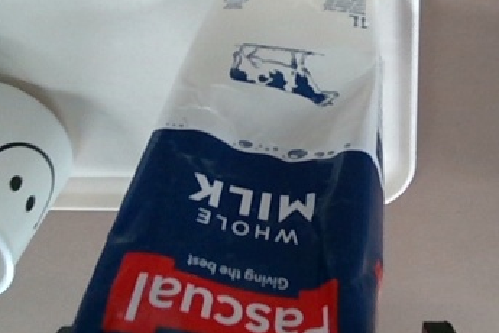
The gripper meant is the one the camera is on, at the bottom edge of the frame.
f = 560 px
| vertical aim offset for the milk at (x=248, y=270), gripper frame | up: 3 centimeters |
